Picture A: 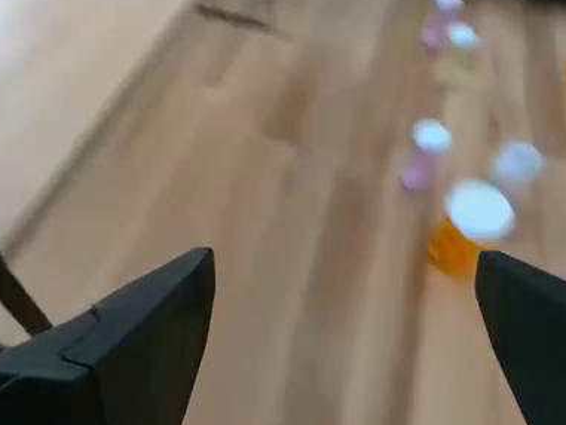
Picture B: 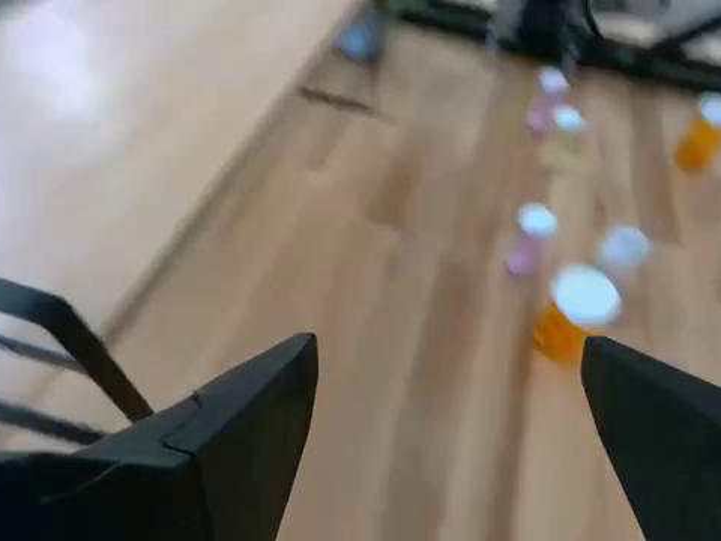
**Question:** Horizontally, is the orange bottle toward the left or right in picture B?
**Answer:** Right

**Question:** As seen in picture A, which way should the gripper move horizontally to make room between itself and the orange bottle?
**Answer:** Left

